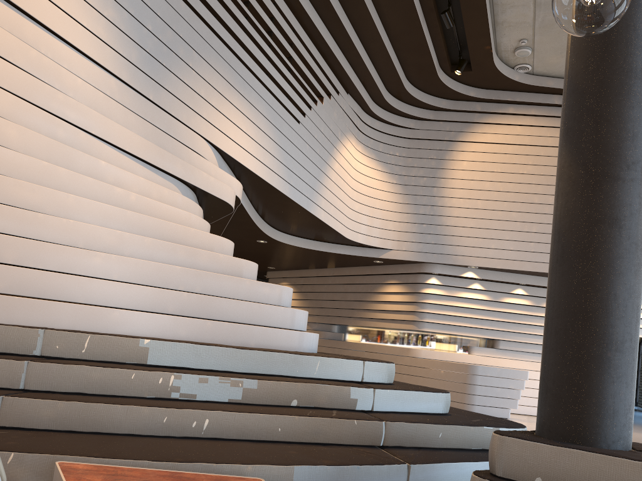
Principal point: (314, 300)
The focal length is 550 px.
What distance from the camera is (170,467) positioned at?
2631 mm

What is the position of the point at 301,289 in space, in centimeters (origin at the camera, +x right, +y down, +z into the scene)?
(-33, -26, 1353)

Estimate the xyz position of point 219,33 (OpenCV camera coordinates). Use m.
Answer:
(-0.96, -2.68, 5.56)

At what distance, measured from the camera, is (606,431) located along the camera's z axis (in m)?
2.22

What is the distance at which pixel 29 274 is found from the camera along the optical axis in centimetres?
336

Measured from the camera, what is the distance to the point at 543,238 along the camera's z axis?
395 inches

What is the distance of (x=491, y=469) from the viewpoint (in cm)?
233

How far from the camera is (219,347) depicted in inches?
145

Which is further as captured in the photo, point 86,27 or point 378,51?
point 378,51

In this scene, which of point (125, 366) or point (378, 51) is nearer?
point (125, 366)

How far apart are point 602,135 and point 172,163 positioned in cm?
361

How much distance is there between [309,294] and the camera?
13319mm

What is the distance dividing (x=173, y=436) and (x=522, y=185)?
29.1 ft

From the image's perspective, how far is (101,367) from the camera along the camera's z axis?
3.21 metres

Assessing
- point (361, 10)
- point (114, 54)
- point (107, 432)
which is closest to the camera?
point (107, 432)

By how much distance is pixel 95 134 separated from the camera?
4.10 m

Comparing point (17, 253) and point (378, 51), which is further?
point (378, 51)

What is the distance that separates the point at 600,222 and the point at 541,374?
0.69 metres

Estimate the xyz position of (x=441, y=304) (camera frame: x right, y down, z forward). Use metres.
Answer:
(2.47, 0.07, 10.73)

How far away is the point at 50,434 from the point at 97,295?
3.33 feet

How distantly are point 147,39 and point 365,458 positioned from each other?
3.77 m

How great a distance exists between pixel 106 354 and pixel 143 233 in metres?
1.08

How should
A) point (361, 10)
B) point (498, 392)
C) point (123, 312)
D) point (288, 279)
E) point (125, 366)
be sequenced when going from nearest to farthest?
point (125, 366) → point (123, 312) → point (361, 10) → point (498, 392) → point (288, 279)
